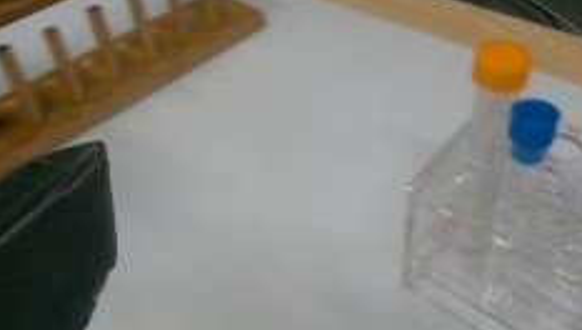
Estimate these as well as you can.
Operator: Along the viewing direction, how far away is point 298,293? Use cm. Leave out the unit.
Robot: 27.3
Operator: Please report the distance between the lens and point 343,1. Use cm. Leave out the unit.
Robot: 52.1
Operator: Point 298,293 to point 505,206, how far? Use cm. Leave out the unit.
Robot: 11.3
